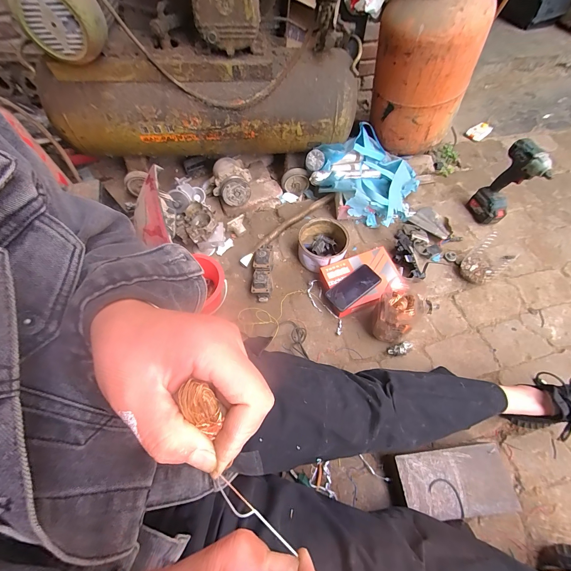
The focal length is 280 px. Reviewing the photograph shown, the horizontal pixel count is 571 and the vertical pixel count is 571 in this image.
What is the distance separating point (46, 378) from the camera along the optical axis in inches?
7.66

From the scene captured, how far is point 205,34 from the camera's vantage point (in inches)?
26.52

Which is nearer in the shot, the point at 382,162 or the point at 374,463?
the point at 374,463

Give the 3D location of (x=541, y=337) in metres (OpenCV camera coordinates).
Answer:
(0.701, 0.142, 0.760)

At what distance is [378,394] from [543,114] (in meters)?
1.542

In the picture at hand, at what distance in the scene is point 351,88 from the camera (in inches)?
32.69

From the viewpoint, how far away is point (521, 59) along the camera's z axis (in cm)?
134.5

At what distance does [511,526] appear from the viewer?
22.53 inches

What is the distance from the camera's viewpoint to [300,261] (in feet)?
2.934

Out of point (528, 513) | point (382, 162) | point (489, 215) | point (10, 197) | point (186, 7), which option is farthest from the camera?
point (382, 162)

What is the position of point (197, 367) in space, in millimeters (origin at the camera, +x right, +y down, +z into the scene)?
(-45, 41, 141)

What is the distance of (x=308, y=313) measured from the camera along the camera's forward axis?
0.822 m

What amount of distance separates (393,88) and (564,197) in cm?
73.6

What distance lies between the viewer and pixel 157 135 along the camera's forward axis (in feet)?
2.740

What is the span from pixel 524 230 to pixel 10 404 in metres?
1.263

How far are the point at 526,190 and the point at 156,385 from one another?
1382mm

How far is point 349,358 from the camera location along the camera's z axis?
29.70 inches

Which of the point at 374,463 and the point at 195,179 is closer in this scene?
the point at 374,463

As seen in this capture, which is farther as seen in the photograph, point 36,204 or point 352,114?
point 352,114

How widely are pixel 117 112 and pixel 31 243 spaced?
2.718 ft

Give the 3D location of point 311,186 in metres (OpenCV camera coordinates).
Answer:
(0.098, -0.372, 1.044)

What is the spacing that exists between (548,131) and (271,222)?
4.178ft

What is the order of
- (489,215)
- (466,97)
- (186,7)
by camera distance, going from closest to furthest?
(186,7) < (489,215) < (466,97)
